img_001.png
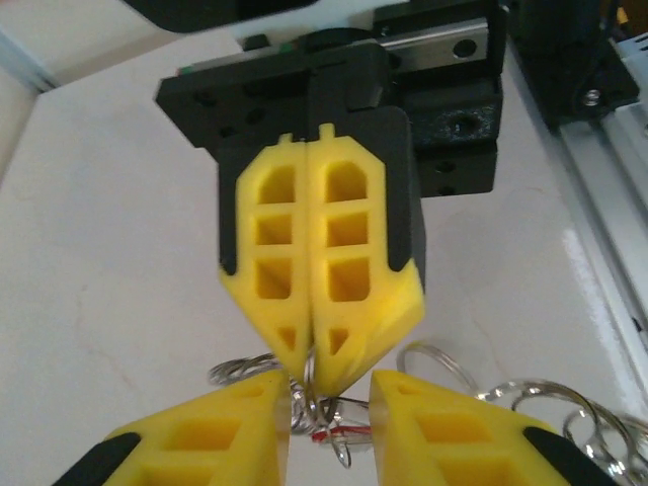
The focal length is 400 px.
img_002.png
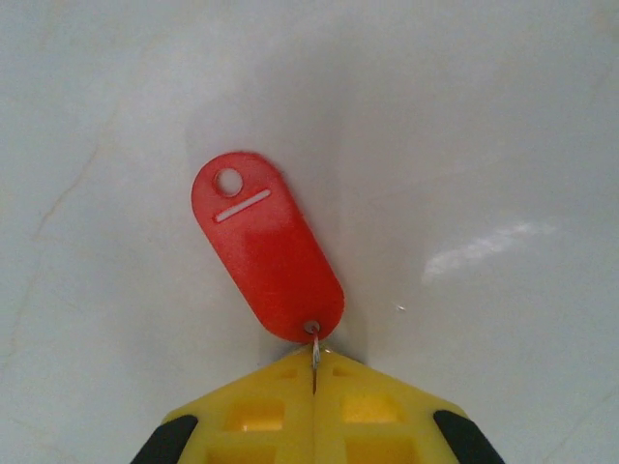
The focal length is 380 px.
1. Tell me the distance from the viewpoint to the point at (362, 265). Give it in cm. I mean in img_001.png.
9.5 centimeters
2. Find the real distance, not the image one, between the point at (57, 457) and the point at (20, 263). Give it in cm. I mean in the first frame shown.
25.9 centimeters
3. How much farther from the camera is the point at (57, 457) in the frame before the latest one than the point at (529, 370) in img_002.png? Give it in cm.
24.8 centimeters
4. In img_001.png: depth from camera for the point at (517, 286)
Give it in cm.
28.9 centimeters
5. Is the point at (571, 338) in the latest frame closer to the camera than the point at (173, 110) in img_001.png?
yes
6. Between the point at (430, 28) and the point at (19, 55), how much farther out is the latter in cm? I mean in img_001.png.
57.3 centimeters
